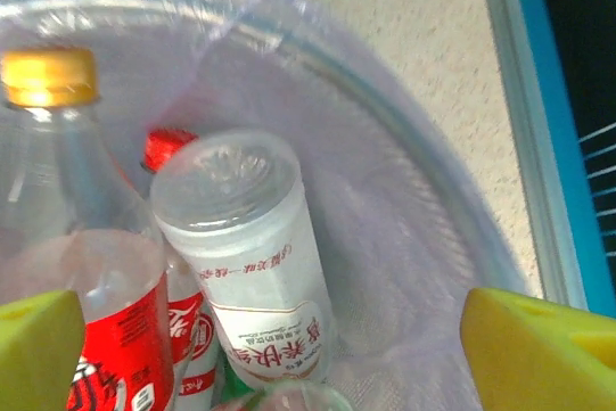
Is less or more of the yellow-capped bottle near <77, 232> found on the photo's left half than on its right half?
1) less 2) more
2) more
Which way should the camera pan to bring the yellow-capped bottle near <77, 232> to the centre of the view, left or right?
1) right 2) left
2) left
